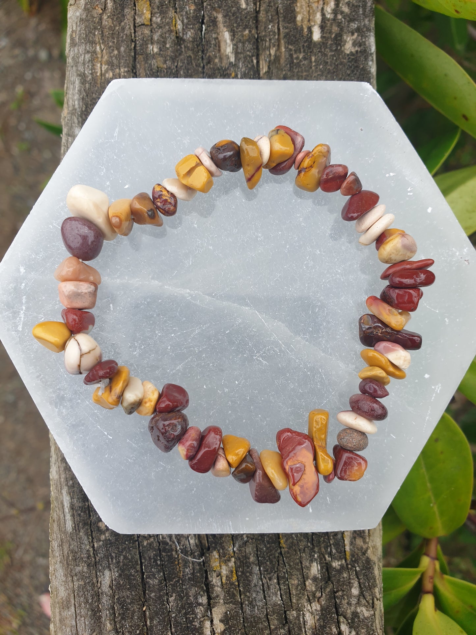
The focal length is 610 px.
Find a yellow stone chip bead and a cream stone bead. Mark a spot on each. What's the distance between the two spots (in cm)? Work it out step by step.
Yellow stone chip bead: at (320, 439), depth ≈ 11.7 cm
Cream stone bead: at (91, 208), depth ≈ 11.8 cm
Gap in the image plane ≈ 6.3 cm
Depth gap = 11.8 - 11.7 = 0.1 cm
Total distance = sqrt(gap in the image plane^2 + depth gap^2) = sqrt(6.3^2 + 0.1^2) = 6.3 cm
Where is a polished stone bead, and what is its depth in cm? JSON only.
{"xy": [299, 464], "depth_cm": 11.4}
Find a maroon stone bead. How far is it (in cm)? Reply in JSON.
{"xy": [386, 333], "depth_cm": 12.1}
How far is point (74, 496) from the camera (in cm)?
12.7
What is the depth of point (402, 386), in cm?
12.9
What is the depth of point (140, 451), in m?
0.126
